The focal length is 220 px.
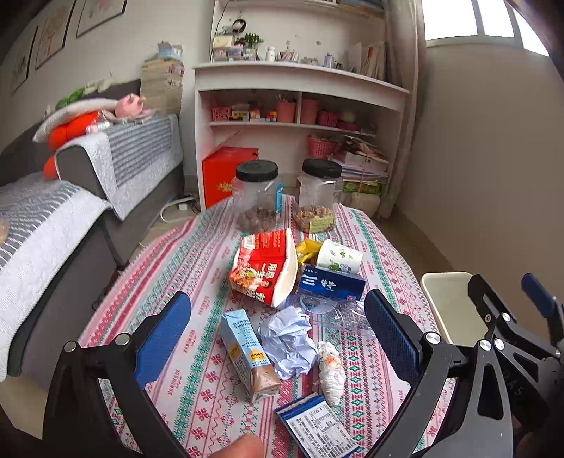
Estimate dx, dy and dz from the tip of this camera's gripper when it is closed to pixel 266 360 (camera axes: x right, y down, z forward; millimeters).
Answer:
(-12, 108, 82)

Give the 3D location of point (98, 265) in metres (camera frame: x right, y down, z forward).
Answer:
(-0.593, 0.105, 0.527)

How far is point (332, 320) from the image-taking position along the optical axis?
32.3 cm

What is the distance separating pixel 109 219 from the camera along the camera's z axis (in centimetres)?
56.4

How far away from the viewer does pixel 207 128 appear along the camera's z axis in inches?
39.19

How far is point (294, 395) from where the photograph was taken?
21.7cm

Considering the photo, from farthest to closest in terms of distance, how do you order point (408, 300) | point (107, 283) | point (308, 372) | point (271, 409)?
point (107, 283)
point (408, 300)
point (308, 372)
point (271, 409)

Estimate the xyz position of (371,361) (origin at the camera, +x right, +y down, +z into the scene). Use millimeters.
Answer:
(137, 189, 258)

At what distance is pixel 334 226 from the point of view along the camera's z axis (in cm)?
54.5

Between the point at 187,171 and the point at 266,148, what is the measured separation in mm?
532

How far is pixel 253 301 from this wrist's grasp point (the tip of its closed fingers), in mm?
235

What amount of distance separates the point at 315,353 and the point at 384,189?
40.66 inches

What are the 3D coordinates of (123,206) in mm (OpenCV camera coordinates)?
(-560, -98, 634)

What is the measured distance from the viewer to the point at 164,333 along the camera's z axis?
0.077 m

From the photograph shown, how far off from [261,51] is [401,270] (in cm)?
126.5

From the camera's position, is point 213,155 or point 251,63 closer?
point 251,63

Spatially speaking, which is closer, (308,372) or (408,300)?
(308,372)

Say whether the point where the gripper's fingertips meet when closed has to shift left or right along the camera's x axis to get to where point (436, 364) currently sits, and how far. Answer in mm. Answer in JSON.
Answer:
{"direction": "right", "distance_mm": 54}

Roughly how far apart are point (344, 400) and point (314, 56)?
4.887 ft

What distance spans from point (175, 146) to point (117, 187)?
537 mm

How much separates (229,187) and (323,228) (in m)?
0.657

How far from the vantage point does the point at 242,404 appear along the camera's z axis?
203mm

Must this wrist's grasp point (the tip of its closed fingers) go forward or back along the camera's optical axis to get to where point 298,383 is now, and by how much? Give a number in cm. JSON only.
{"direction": "forward", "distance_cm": 10.2}

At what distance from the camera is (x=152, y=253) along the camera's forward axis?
0.425 meters

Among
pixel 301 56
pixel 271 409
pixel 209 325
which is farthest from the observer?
pixel 301 56

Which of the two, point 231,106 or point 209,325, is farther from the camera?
point 231,106

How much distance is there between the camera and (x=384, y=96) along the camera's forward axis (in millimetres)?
776
